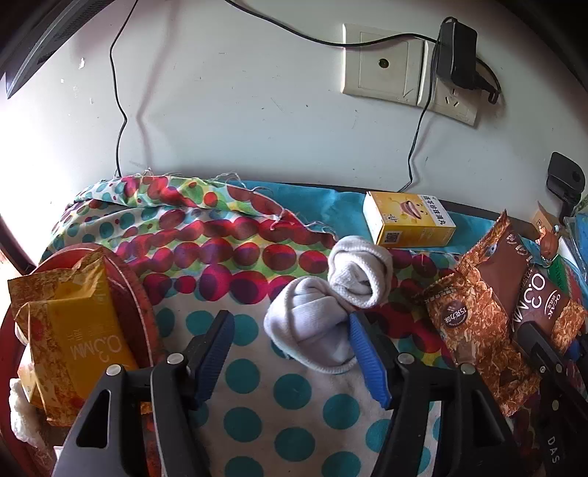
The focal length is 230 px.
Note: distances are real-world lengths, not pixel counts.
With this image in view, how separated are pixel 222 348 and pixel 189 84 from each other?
0.896 feet

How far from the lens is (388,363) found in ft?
0.232

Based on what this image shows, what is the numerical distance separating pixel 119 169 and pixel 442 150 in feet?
1.564

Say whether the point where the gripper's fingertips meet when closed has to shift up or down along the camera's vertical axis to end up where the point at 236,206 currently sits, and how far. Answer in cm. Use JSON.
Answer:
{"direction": "up", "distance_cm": 8.3}

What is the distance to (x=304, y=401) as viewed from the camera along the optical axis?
0.120 meters

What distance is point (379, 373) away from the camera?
0.069 metres

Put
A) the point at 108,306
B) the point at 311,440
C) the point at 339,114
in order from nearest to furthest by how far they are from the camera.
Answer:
1. the point at 311,440
2. the point at 108,306
3. the point at 339,114

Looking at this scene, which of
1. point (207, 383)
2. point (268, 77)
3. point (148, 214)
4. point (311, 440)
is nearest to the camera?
point (207, 383)

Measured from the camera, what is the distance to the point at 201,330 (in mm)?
151

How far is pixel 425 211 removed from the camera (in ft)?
0.617

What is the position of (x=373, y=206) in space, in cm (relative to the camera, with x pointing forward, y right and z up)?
(19.6, 7.8, 4.3)

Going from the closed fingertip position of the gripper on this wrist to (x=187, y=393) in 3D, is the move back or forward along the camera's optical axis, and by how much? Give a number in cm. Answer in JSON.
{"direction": "back", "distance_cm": 7.2}

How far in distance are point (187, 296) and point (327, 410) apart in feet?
0.444

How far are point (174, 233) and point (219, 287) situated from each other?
0.311ft

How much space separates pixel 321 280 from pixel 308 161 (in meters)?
0.183

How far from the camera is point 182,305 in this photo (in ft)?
0.535

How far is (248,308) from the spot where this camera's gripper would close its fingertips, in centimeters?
4.6

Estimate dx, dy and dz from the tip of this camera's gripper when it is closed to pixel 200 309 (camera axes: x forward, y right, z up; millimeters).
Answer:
(32, -70, -9)

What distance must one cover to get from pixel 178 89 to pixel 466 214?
41.1 cm

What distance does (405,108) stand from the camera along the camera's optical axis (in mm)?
187

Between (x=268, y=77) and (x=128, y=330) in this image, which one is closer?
(x=128, y=330)

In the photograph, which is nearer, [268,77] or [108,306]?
[108,306]

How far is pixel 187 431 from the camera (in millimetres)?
40

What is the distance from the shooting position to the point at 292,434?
0.105 m

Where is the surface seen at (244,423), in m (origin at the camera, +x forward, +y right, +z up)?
(0.109, -0.028, -0.105)

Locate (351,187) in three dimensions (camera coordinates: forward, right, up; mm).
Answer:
(271, 78, 84)

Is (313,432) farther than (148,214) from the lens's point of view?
No
